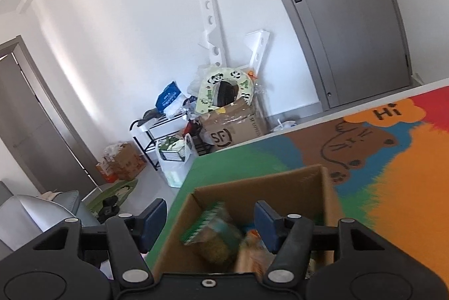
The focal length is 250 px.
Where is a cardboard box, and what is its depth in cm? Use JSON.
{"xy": [235, 123], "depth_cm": 171.2}
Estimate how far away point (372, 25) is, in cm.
135.1
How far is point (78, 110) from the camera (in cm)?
239.7
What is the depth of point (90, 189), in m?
2.623
